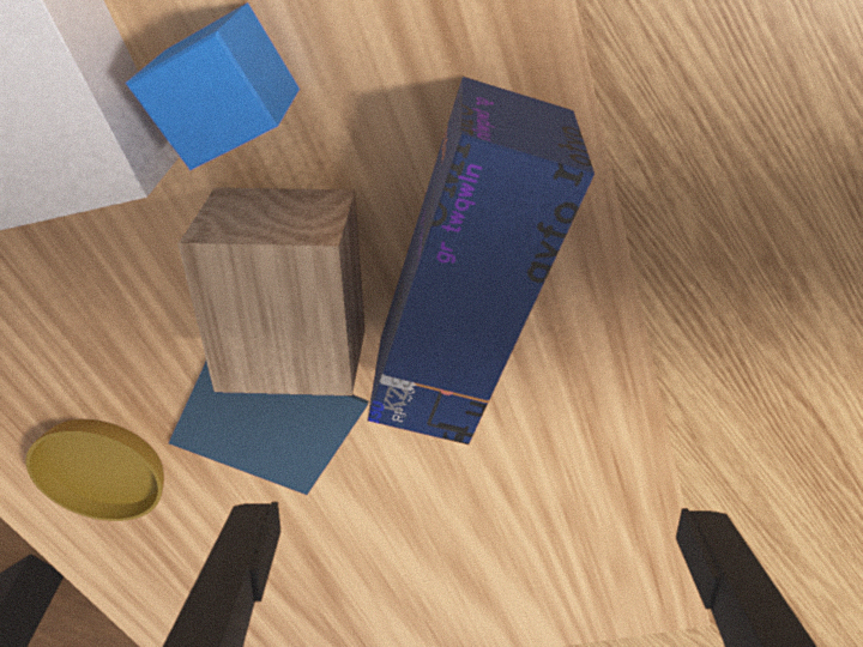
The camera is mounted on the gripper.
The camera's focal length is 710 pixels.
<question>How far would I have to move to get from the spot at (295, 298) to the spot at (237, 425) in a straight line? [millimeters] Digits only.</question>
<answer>126</answer>
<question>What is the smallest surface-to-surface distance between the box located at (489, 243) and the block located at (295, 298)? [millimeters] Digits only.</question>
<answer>8</answer>
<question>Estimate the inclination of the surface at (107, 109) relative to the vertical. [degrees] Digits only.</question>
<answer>1</answer>
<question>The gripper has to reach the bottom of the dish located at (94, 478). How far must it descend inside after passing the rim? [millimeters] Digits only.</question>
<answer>9</answer>
